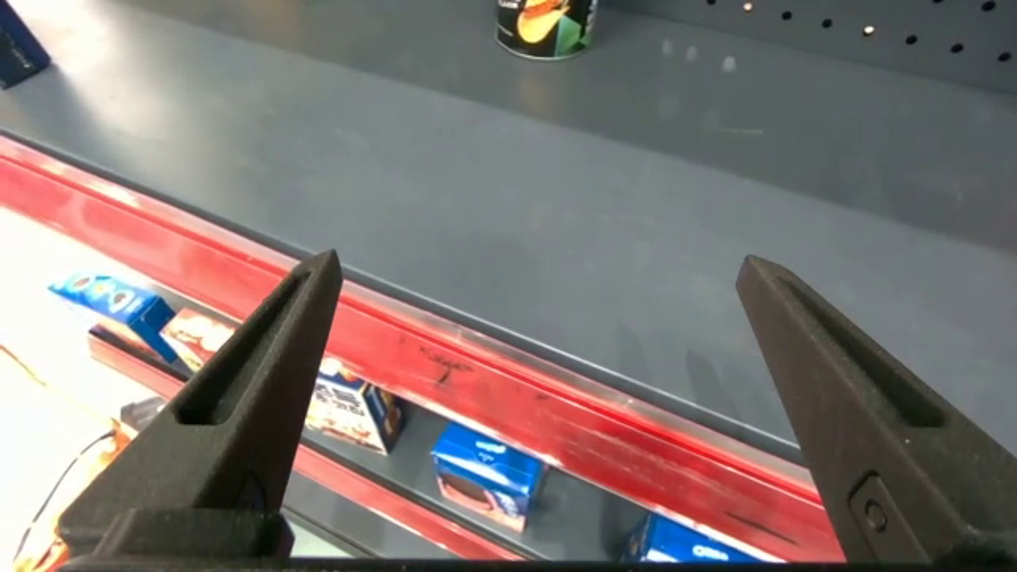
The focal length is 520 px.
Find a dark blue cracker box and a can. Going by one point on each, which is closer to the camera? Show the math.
Dark blue cracker box: pixel (488, 475), depth ≈ 42.5 cm
Can: pixel (545, 26), depth ≈ 32.6 cm
Comparison: 32.6 < 42.5
Closer to the camera: can
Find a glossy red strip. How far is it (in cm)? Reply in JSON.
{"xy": [595, 436], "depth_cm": 21.8}
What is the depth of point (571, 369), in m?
0.213
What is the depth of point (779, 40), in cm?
34.4
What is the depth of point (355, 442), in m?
0.546
